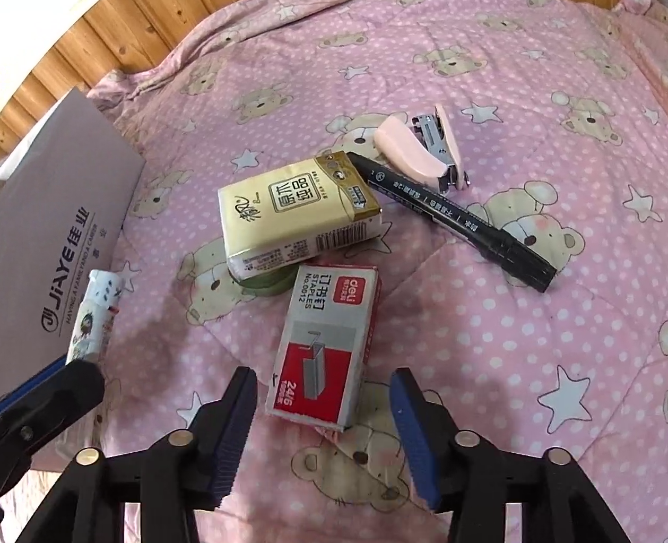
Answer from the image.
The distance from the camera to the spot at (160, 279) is 203mm.
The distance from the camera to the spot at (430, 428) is 80mm.
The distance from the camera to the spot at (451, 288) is 144mm.
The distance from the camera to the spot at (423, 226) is 165mm.
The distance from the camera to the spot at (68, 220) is 191mm.
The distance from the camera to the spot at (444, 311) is 140mm.
